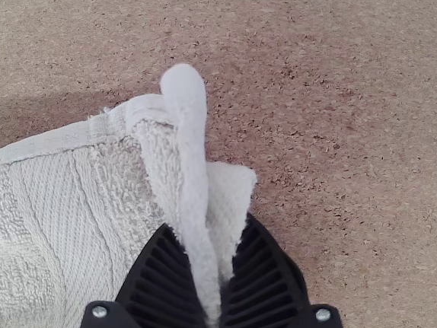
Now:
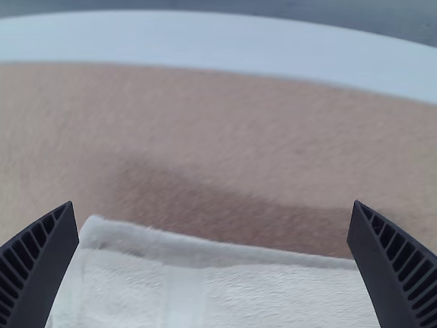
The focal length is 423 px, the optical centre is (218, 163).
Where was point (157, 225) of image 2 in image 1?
out of view
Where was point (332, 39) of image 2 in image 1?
out of view
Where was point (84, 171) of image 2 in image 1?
out of view
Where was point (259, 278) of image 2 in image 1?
out of view
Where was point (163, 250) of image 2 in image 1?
out of view
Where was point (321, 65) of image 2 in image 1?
out of view
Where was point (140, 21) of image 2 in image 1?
out of view
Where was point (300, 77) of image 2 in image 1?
out of view
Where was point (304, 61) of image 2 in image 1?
out of view
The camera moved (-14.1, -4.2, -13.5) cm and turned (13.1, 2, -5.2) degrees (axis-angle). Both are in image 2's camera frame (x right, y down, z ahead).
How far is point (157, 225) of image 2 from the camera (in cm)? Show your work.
Same point in image 1: out of view, so can't triangulate
Estimated depth: about 27.8 cm
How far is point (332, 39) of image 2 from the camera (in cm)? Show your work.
Same point in image 1: out of view, so can't triangulate
Estimated depth: about 31.2 cm
